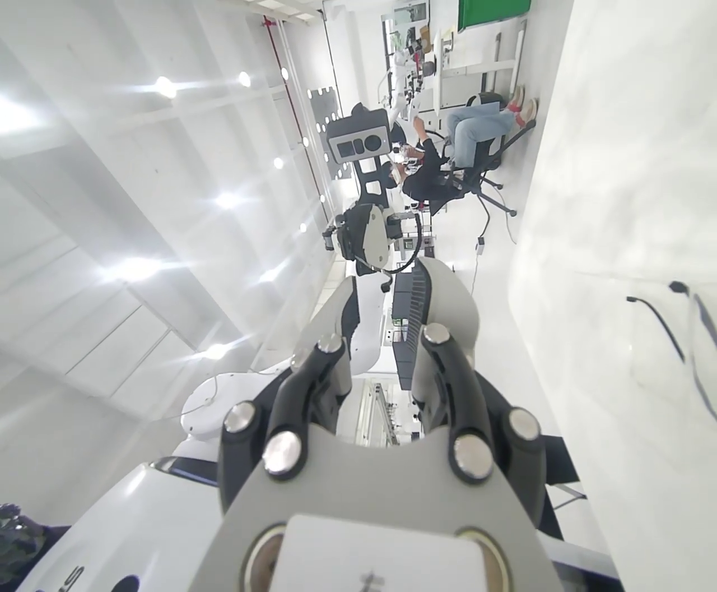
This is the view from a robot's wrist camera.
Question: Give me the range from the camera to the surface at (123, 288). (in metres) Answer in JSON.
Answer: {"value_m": 3.32}

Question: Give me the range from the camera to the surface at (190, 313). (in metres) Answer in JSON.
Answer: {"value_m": 3.93}

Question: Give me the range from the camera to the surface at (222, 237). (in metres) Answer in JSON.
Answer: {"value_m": 4.12}

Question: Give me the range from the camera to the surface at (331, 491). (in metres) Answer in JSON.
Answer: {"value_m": 0.05}

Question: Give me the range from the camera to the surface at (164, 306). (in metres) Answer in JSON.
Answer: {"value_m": 3.71}

